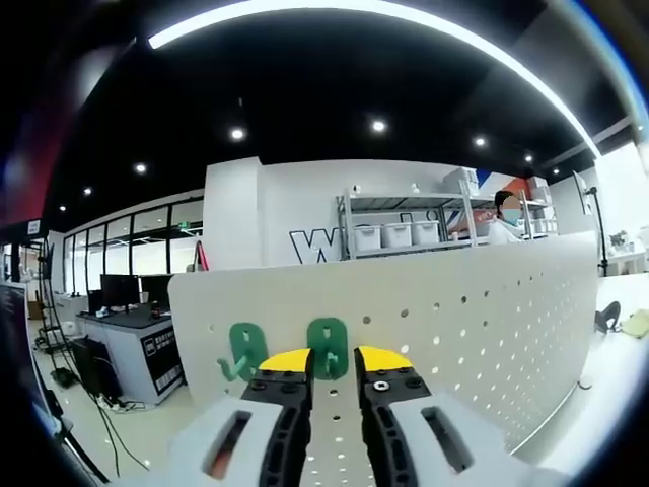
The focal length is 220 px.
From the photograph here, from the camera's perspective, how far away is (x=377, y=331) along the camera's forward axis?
0.13 m

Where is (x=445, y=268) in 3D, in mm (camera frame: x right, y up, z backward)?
(82, -14, -136)

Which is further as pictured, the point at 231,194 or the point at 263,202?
the point at 263,202

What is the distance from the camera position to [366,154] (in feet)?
9.38

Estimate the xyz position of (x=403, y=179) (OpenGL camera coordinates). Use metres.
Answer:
(1.029, 0.974, -2.794)

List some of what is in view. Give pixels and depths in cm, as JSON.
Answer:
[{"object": "metal shelf", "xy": [406, 228], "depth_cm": 209.3}, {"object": "white pegboard", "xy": [456, 304], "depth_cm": 13.4}, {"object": "green hook", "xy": [328, 347], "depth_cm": 12.5}]

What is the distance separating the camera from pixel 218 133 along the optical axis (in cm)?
228.5

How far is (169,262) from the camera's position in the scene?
2.82 metres

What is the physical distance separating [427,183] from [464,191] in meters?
0.77

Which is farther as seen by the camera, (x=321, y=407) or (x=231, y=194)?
(x=231, y=194)

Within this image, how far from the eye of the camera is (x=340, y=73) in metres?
1.68

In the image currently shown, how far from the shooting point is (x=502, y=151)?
104.02 inches

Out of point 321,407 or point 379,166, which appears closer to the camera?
point 321,407

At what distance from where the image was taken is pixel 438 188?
283.0 cm

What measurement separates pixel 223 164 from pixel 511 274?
288.0 cm

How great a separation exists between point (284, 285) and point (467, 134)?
3.60 metres

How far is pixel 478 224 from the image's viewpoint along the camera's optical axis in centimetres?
268.8

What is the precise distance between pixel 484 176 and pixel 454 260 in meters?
4.12
